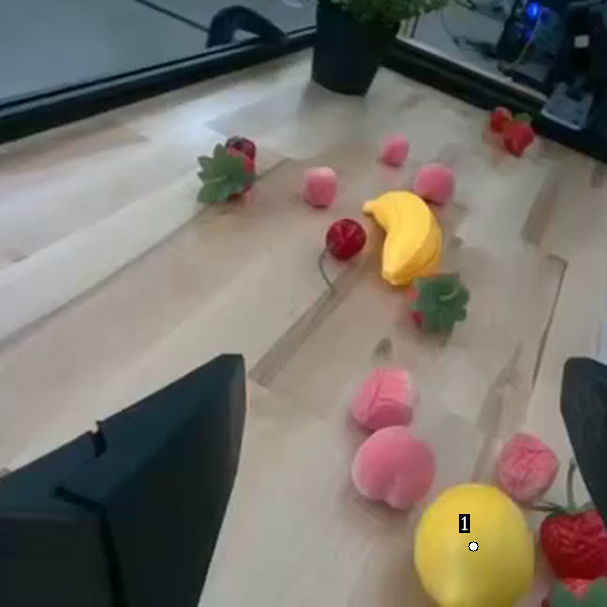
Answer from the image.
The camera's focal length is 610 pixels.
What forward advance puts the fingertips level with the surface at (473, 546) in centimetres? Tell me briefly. About 5.6cm.
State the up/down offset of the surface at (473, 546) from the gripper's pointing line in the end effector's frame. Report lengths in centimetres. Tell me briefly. Just 9.2cm down.
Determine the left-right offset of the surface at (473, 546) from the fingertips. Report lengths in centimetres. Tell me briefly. Just about 2.9cm to the right.
